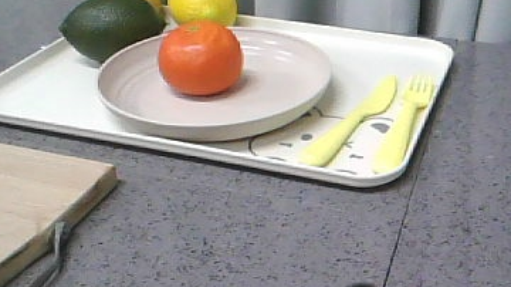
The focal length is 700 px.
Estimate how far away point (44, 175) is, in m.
0.485
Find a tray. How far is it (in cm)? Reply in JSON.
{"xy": [48, 91], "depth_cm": 62.2}
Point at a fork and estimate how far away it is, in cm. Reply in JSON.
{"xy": [418, 94], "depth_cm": 61.0}
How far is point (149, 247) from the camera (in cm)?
44.3
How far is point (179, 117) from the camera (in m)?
0.584
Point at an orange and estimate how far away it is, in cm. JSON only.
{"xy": [200, 56], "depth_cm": 57.6}
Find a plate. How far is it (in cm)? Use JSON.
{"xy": [286, 77], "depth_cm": 65.2}
